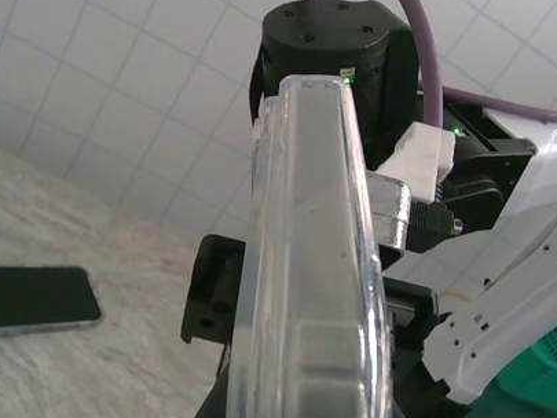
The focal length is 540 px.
| point (424, 79) depth value (mm) | 219 |
| point (488, 227) z distance from camera (mm) | 295 |
| estimated depth of point (502, 327) (mm) | 473 |
| depth to point (198, 131) (mm) | 727 |
| point (99, 54) distance from viewpoint (mm) | 671 |
